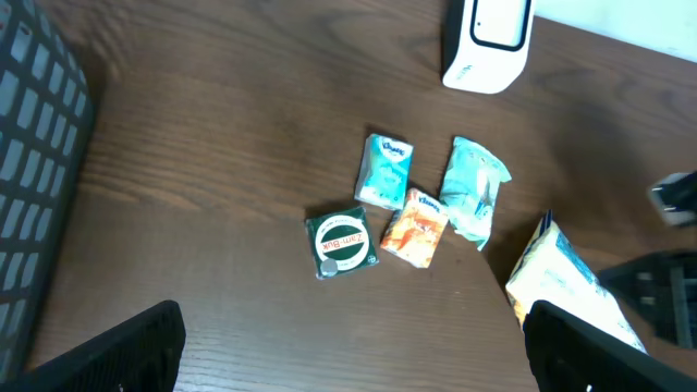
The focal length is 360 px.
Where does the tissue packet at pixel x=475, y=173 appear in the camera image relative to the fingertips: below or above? The tissue packet at pixel x=475, y=173 appears above the fingertips in the camera image.
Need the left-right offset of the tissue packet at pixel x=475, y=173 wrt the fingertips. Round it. My estimate is 6 inches right.
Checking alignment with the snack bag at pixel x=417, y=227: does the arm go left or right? For the snack bag at pixel x=417, y=227, it's right.
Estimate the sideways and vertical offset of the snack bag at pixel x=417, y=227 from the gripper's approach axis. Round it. The gripper should go 3 inches right and 5 inches down.
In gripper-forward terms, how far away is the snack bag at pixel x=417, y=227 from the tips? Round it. Looks like 10 inches.
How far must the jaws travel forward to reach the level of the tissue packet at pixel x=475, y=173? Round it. About 12 inches, forward only.
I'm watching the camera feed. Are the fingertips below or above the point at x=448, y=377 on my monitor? In the image, the fingertips are above the point at x=448, y=377.
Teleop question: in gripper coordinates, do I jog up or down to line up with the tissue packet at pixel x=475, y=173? Go down.
